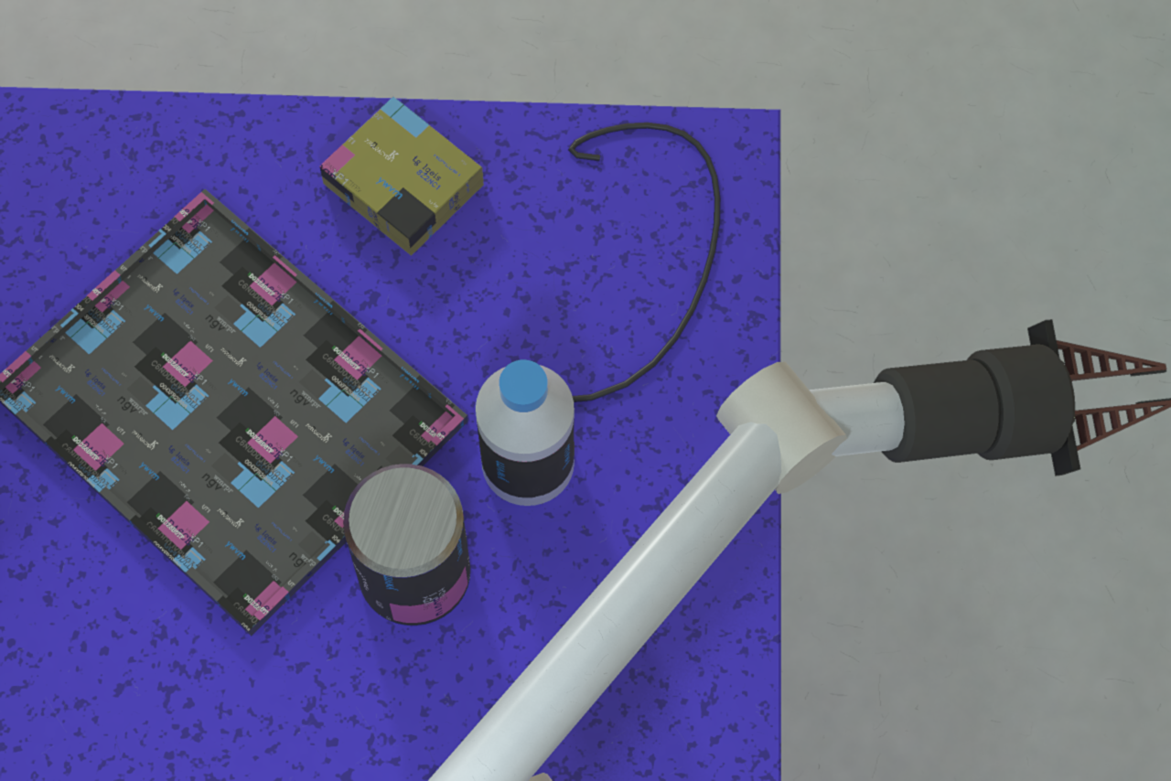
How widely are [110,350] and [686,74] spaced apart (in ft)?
4.03

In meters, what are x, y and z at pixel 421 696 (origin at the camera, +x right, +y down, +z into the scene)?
(-0.106, 0.197, 1.463)

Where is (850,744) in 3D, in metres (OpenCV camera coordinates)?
(0.273, 0.365, 2.338)

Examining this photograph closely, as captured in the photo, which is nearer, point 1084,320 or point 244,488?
point 244,488

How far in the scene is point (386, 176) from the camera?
157.9cm

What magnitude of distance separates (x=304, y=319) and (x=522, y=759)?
0.47 m

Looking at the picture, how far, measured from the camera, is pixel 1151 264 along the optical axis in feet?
8.37

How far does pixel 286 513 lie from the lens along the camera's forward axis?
4.948 ft

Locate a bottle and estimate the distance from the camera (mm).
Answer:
[526,433], 1417 mm

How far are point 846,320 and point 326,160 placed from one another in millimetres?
1055

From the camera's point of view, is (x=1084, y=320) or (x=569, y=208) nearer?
(x=569, y=208)

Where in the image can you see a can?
[408, 544]

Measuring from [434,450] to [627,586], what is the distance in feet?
1.01

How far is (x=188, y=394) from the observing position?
154.1 centimetres

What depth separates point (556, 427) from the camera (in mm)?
1424

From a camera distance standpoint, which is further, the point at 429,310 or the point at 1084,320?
the point at 1084,320

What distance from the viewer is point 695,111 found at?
163.1 cm

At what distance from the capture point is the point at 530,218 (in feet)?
5.24

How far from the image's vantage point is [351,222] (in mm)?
1596
